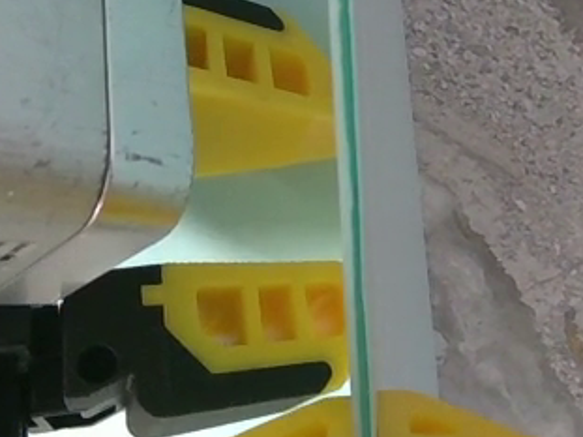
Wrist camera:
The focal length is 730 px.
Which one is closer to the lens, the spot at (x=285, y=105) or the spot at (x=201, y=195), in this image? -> spot at (x=285, y=105)
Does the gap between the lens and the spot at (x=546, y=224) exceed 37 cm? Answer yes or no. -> no
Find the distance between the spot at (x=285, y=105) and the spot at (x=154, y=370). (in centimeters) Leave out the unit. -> 6.5
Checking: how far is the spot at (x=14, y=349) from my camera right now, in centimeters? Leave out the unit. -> 12.0
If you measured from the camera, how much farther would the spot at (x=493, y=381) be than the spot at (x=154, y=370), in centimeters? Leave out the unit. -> 8.3
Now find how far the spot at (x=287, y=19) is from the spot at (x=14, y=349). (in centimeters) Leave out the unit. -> 9.3
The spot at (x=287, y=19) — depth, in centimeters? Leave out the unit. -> 16.9
